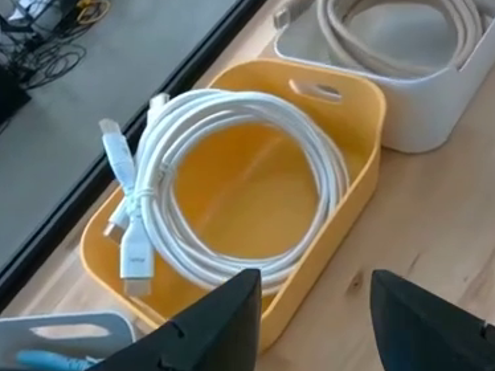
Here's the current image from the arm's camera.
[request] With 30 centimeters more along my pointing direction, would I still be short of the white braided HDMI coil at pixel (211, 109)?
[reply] no
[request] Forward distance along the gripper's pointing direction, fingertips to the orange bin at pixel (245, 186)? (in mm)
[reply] 267 millimeters
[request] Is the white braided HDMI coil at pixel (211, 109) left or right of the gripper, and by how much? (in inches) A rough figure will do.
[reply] left: 2 inches
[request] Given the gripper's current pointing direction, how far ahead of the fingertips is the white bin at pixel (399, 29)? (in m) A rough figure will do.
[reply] 0.35 meters
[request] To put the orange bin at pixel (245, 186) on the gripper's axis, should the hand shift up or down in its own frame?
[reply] down
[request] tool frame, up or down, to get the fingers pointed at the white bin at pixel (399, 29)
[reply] up
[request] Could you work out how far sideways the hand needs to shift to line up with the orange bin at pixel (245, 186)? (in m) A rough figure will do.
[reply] left: 0.03 meters
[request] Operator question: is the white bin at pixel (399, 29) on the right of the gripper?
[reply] yes
